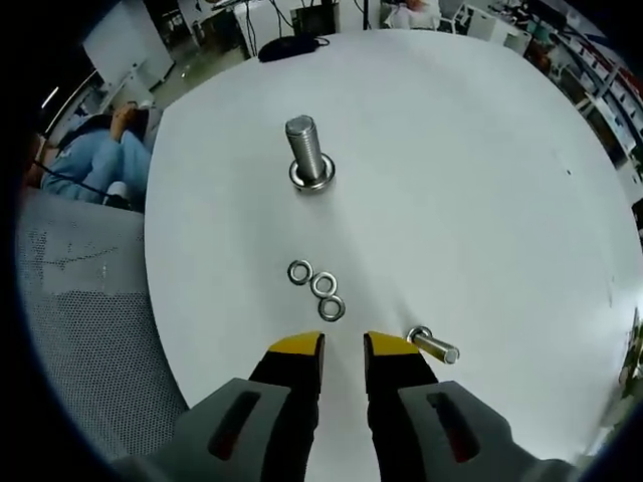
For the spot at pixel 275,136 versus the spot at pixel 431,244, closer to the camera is the spot at pixel 431,244.
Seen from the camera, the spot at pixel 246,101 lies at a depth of 9 in.
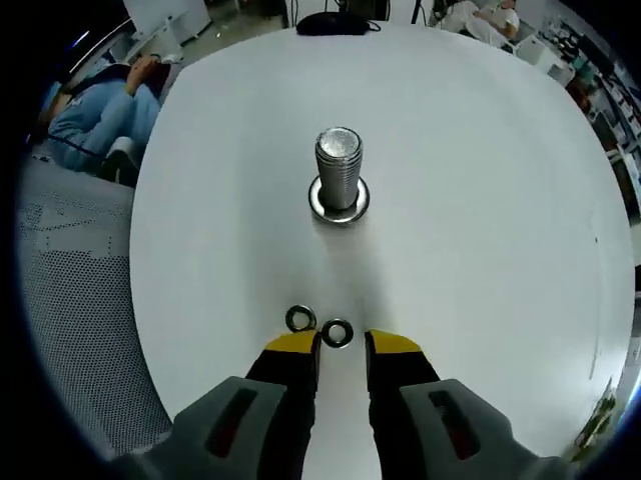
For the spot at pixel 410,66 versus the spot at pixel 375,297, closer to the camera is the spot at pixel 375,297.
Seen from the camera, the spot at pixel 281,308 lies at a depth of 5 in.
